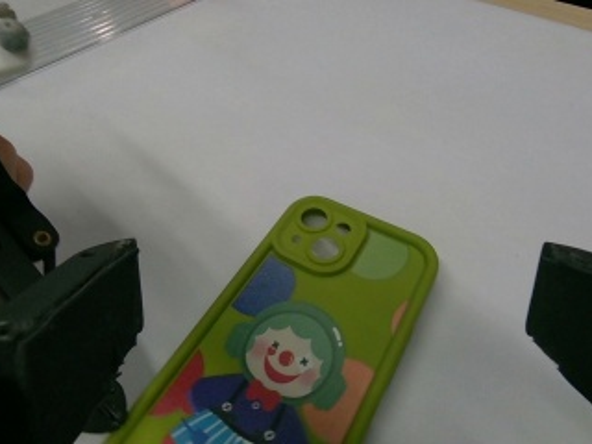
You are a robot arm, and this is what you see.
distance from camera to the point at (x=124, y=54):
32.8 cm
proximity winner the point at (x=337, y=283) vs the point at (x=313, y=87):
the point at (x=337, y=283)
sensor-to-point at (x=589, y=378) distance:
7.6 cm
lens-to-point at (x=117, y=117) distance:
27.4 cm
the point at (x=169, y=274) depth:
19.2 cm
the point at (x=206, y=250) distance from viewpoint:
20.0 cm
